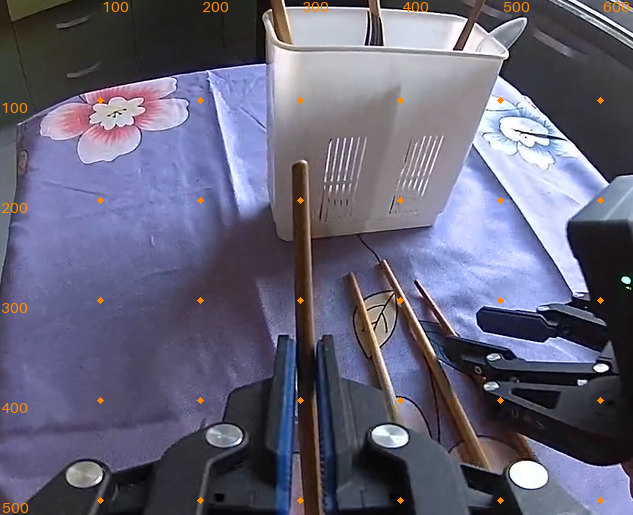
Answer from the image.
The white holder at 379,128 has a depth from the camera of 25.9 cm.
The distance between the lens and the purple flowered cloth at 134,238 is 32.1 cm.
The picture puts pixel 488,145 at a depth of 44.1 cm.
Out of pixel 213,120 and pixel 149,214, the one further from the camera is pixel 213,120.
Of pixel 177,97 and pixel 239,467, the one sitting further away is pixel 177,97.
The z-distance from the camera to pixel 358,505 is 6.8 cm.
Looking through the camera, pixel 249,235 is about 33.2 cm away.
